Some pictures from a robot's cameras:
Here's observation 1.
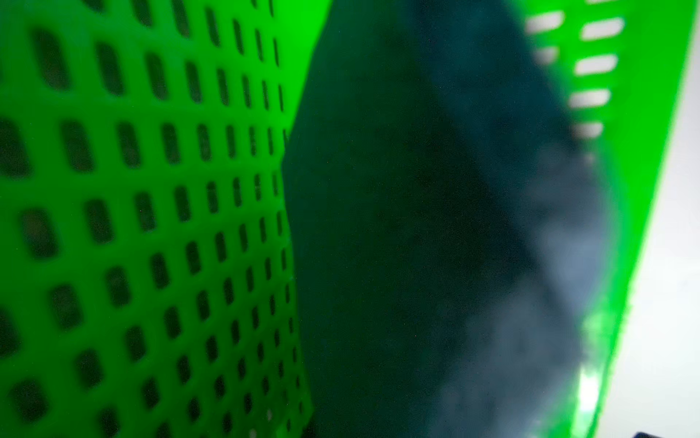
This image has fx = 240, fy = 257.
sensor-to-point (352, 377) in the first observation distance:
0.073 metres
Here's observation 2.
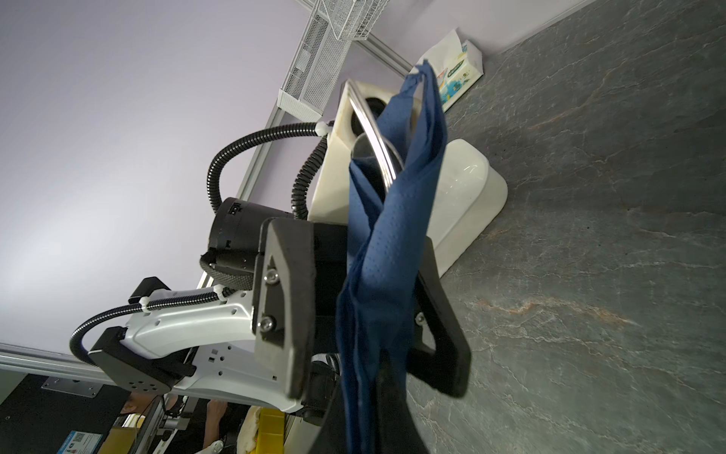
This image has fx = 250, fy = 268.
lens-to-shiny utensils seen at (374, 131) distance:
0.099 metres
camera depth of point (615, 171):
0.280 metres
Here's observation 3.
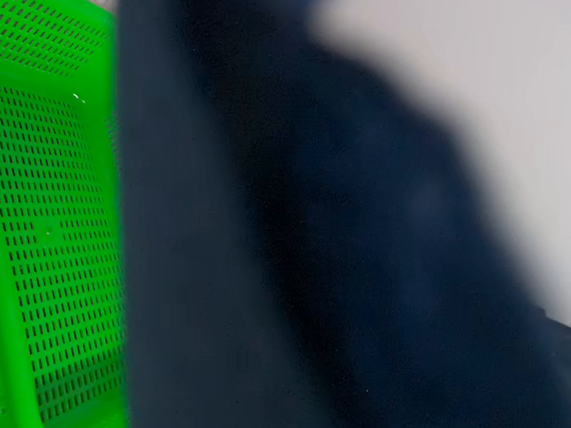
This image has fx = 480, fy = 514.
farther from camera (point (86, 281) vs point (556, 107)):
Point (556, 107)
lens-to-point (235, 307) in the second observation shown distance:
0.284 metres
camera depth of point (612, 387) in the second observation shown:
0.223 metres
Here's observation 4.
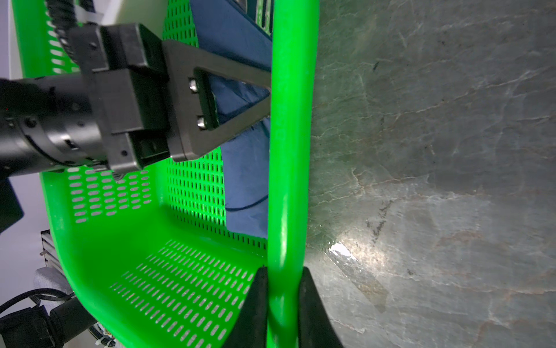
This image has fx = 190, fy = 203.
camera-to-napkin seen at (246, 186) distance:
0.168 metres
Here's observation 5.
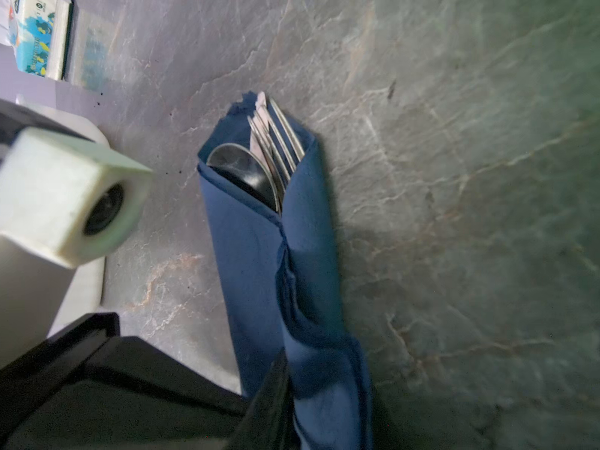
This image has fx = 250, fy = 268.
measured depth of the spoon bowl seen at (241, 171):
0.120 metres
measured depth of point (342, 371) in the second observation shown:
0.077 metres
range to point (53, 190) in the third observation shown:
0.445 metres
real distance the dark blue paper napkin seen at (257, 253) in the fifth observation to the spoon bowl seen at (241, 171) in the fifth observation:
0.037 metres
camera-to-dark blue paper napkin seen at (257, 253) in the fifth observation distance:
0.113 metres
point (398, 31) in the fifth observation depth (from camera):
0.080 metres
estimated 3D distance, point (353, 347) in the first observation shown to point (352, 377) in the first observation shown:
0.014 metres
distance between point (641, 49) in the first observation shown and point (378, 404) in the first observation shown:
0.134 metres
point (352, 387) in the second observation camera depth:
0.074 metres
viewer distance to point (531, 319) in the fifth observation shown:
0.061 metres
